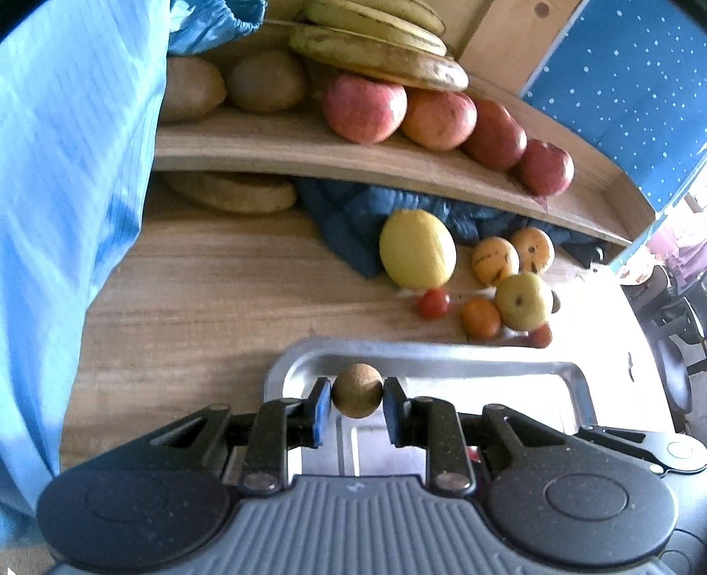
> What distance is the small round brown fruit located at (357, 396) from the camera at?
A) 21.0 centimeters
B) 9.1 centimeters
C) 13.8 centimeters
C
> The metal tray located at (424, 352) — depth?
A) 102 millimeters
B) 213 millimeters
B
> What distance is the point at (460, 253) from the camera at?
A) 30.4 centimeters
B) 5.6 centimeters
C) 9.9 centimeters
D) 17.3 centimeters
A
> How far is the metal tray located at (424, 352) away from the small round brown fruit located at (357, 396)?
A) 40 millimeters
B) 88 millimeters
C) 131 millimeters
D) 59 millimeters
B
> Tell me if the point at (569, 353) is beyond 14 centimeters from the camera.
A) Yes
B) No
A
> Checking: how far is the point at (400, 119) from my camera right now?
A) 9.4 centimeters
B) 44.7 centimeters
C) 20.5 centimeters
C
